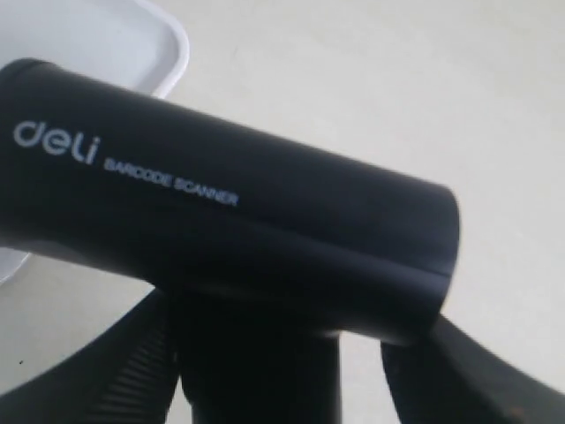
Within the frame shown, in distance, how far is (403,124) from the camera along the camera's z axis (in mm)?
280

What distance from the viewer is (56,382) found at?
7.1 centimetres

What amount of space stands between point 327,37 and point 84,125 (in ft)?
0.777

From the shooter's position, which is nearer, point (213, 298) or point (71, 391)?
point (71, 391)

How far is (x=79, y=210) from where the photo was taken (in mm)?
77

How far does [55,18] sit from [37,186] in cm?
21.8

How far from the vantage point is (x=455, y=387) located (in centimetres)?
7.5

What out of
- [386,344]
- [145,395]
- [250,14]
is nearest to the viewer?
[145,395]

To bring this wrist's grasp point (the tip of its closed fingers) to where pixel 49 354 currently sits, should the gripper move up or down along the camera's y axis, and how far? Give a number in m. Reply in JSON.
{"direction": "down", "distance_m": 0.040}

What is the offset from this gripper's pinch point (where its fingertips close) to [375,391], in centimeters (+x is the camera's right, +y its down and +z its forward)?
(4.7, 6.5, 9.6)

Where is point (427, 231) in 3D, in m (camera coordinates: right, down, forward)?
(0.027, 0.007, 0.082)

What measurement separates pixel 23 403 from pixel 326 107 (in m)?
0.234

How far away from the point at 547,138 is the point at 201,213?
301 millimetres

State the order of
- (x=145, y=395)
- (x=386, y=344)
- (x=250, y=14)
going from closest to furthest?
1. (x=145, y=395)
2. (x=386, y=344)
3. (x=250, y=14)

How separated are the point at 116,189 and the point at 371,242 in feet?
0.152

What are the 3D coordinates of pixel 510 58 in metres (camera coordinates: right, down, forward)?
(0.164, -0.097, 0.314)

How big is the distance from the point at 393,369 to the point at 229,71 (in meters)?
0.204

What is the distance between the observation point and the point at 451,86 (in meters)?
0.296

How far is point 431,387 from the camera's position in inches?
3.40

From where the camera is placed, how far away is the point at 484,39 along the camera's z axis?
314 millimetres

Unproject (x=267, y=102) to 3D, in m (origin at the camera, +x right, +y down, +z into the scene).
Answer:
(-0.008, -0.056, 0.264)

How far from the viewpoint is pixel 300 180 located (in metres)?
0.081

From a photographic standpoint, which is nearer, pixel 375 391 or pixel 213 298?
pixel 213 298

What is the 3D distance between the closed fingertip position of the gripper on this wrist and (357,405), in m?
0.123

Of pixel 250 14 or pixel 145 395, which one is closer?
pixel 145 395

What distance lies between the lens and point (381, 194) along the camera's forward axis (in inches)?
3.29

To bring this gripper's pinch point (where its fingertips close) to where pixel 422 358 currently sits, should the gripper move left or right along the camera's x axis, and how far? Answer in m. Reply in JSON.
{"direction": "right", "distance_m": 0.030}
